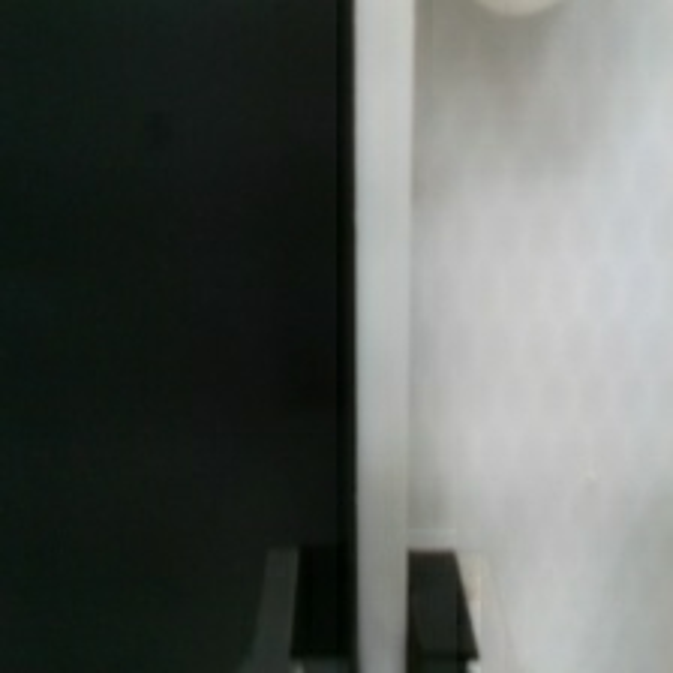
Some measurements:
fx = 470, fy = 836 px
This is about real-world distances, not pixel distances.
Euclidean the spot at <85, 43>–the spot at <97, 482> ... 5 cm.
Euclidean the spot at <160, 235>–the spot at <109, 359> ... 2 cm.
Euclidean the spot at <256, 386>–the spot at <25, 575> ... 6 cm.
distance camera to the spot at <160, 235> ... 9 cm.
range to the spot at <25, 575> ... 10 cm.
